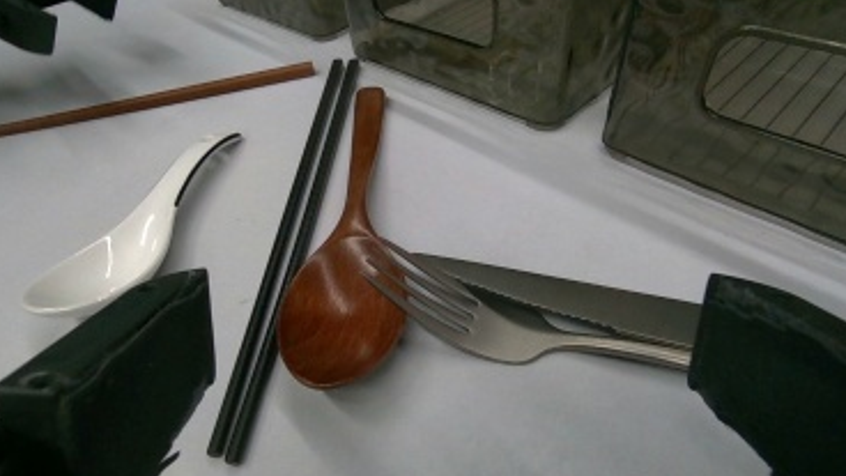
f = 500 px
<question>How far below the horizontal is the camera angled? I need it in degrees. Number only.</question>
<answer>45</answer>
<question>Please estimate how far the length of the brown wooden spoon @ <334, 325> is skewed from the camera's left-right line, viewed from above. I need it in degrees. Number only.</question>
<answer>84</answer>
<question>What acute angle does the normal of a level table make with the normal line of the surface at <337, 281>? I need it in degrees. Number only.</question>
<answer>8</answer>
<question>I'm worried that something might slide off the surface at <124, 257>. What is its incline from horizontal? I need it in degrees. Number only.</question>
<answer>3</answer>
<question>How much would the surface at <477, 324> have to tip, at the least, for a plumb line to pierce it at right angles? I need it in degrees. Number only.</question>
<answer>12</answer>
